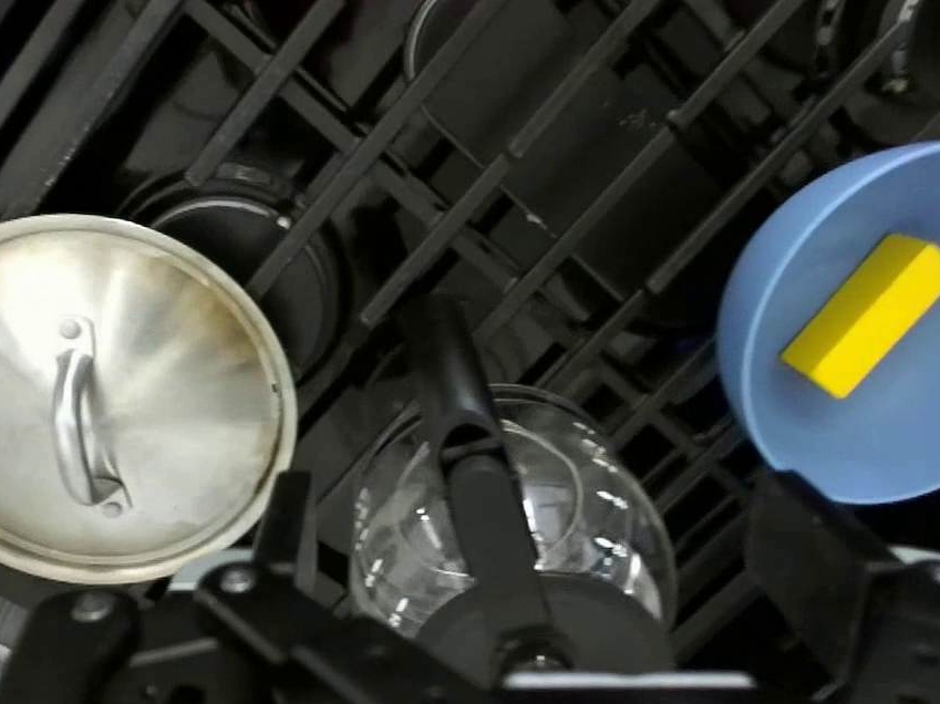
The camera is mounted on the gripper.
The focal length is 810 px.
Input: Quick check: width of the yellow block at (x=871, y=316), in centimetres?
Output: 3.8 cm
